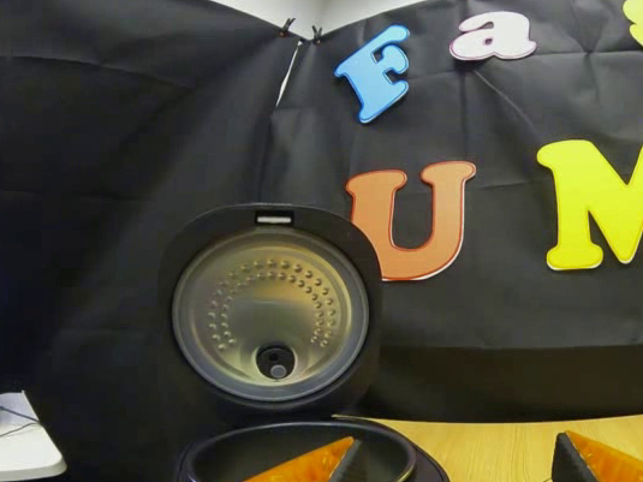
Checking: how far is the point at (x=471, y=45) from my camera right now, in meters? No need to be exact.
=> 0.77 m.
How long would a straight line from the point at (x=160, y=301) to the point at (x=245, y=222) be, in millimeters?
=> 112 mm.
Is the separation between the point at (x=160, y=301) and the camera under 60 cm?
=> Yes.
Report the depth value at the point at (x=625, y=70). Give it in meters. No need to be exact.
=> 0.51 m.
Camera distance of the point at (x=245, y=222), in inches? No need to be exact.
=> 13 in.
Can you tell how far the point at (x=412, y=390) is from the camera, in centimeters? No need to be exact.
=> 69 cm.
